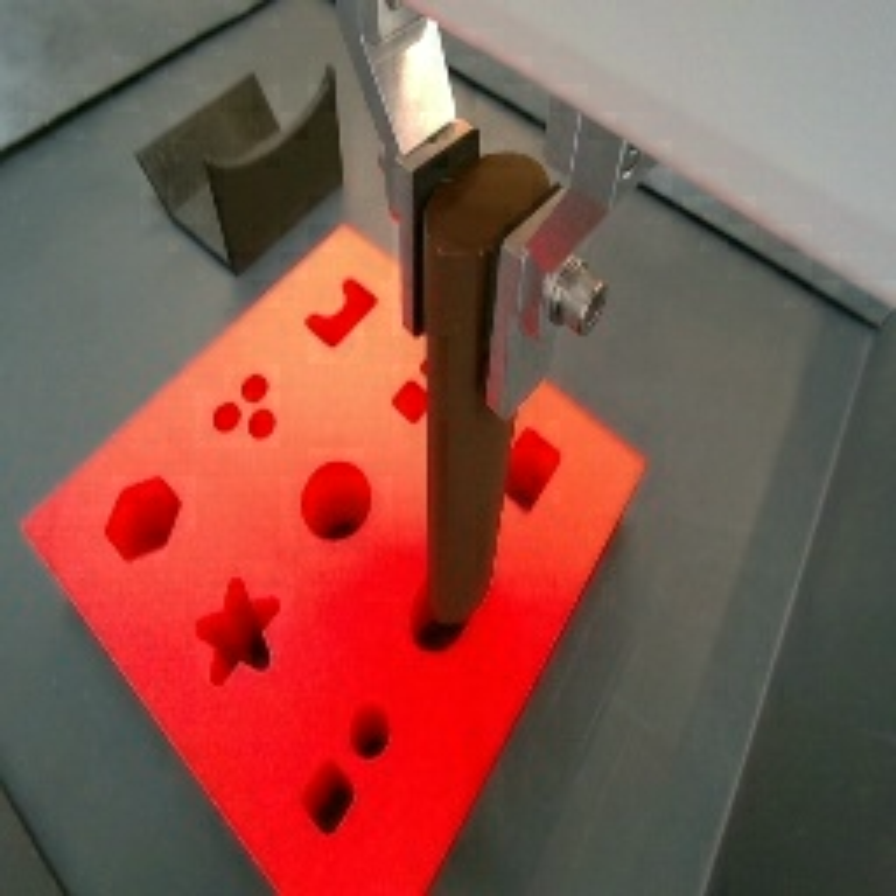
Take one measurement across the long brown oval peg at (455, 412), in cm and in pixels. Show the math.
Actual size ≈ 14.7 cm
Opposite edges: (427, 604), (493, 154)
Size in the image = √((493 - 427)² + (604 - 154)²) = 455 px
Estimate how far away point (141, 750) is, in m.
0.271
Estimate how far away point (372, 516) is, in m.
0.278
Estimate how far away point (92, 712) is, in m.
0.278
